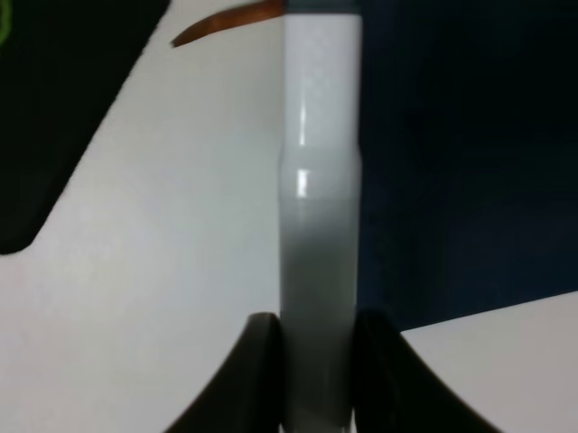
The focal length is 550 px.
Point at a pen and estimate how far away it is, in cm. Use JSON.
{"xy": [318, 180], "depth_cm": 9.9}
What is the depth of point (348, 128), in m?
0.10
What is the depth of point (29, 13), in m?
0.21
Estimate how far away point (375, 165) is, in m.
0.23
